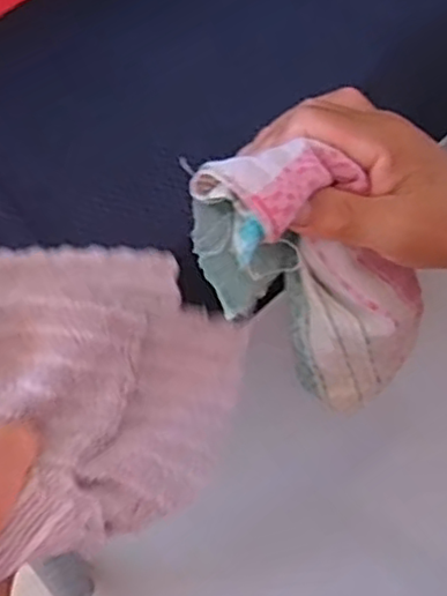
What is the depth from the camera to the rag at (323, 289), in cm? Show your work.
Edge pixels: (239, 154), (363, 403)
Physical span across the view ≈ 13.2 cm
Span in the image = sqrt((363 - 239)^2 + (403 - 154)^2) = 278 px
Focal length ≈ 720 px
Distance = focal length * physical span / span in the image = 720 * 13.2 / 278 = 34.2 cm
